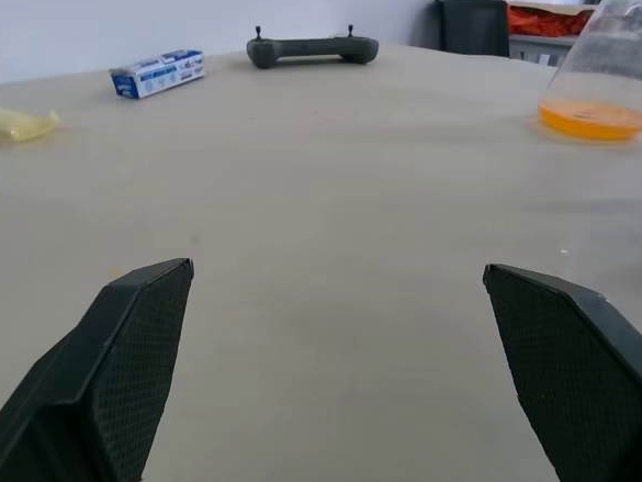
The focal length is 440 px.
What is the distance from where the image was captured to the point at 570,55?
436 millimetres

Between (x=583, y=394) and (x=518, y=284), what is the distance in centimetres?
2.6

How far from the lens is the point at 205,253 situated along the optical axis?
23.4 centimetres

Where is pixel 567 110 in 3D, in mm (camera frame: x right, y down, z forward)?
(241, -128, 430)

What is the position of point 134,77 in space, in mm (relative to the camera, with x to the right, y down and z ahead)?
(-213, -186, 487)

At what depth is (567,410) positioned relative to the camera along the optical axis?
7.2 cm

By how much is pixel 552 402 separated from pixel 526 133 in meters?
0.431

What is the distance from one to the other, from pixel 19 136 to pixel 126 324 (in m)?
0.385

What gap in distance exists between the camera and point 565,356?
73 millimetres

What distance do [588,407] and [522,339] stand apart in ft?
0.068

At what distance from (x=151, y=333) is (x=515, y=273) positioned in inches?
2.87

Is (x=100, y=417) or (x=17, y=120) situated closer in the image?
(x=100, y=417)

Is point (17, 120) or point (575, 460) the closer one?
point (575, 460)

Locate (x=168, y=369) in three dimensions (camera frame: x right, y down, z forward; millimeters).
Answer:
(-30, 25, 83)

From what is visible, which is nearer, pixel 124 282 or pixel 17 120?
pixel 124 282

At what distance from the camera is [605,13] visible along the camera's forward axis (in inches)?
15.78

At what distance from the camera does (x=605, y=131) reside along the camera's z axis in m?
0.422

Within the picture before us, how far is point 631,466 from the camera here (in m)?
0.060

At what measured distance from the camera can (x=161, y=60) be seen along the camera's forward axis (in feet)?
1.763

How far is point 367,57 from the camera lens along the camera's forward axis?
733mm

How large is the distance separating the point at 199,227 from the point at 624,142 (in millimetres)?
421
